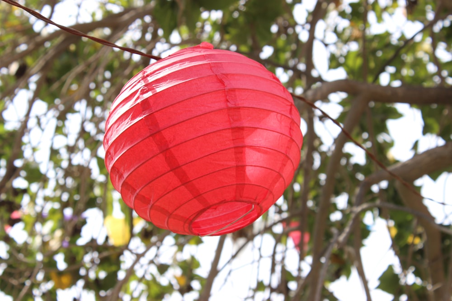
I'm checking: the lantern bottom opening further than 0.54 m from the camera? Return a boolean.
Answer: True
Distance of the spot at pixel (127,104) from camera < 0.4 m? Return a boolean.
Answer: False
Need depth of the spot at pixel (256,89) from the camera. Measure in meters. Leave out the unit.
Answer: 0.715
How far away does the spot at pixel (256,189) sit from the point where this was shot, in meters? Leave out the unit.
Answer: 0.745
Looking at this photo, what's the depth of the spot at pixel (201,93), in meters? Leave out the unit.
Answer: 0.695
